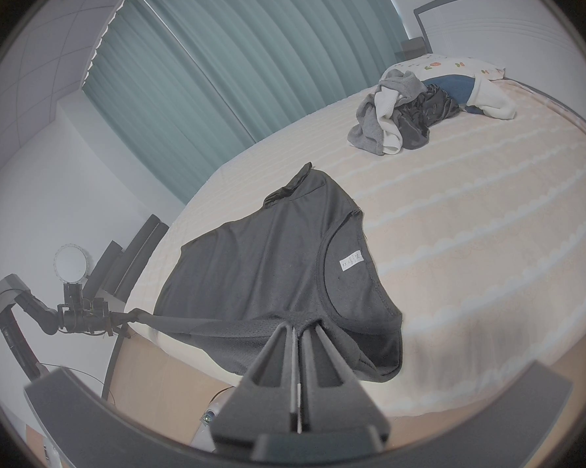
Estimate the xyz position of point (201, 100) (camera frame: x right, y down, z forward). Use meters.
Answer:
(-0.898, -1.304, 1.266)

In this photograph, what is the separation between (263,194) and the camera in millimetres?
508

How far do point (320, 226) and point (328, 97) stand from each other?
1.475 m

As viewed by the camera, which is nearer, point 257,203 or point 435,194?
point 435,194

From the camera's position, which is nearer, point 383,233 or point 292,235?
point 383,233

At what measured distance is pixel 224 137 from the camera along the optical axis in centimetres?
157.0

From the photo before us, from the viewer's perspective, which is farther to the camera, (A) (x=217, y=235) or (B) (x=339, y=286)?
(A) (x=217, y=235)

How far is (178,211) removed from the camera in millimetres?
2306

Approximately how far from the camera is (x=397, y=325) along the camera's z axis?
141 mm

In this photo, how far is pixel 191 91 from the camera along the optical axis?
1194 millimetres

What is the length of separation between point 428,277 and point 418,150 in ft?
0.915

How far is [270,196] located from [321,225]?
19.5 centimetres

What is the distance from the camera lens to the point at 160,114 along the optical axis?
1.348 meters

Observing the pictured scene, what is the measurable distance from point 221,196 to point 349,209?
0.674 m

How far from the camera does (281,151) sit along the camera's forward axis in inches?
29.04

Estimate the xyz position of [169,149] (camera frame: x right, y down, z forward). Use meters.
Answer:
(-1.523, -1.042, 1.682)

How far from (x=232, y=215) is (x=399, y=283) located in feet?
1.636

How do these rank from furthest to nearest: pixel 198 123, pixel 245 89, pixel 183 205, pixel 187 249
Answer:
pixel 183 205 → pixel 198 123 → pixel 245 89 → pixel 187 249

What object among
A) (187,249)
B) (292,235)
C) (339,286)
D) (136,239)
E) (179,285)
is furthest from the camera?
(136,239)

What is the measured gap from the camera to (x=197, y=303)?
1.080 ft

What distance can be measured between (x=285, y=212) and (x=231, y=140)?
1.656 meters

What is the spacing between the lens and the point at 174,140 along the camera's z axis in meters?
1.600

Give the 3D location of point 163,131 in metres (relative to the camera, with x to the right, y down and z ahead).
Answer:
(-1.520, -1.201, 1.502)
